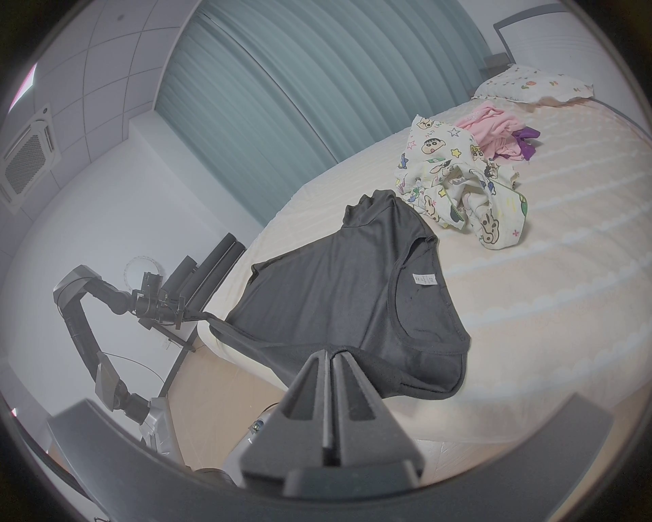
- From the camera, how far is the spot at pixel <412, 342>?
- approx. 16.9 cm
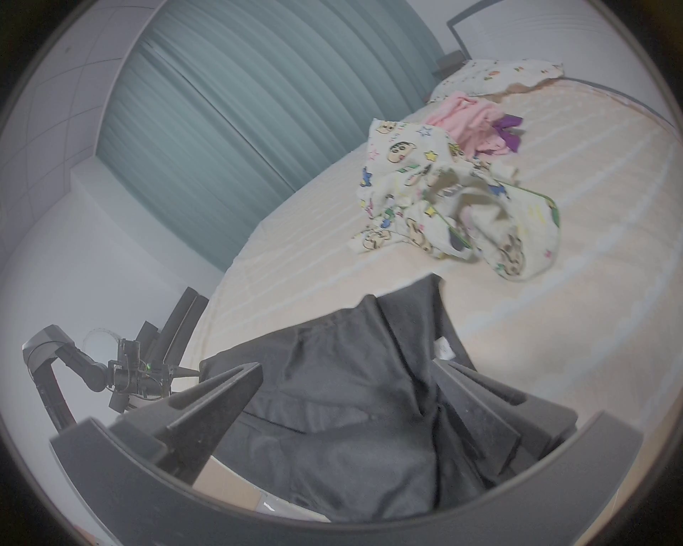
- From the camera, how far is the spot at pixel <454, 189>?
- approx. 16.1 cm
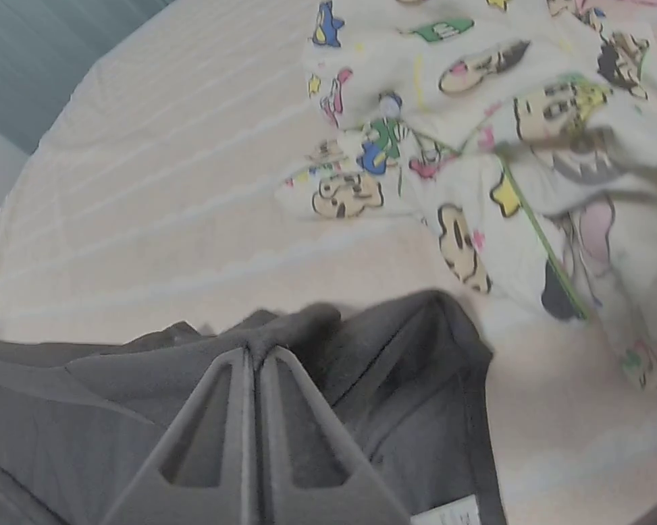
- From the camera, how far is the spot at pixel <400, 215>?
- approx. 22.6 cm
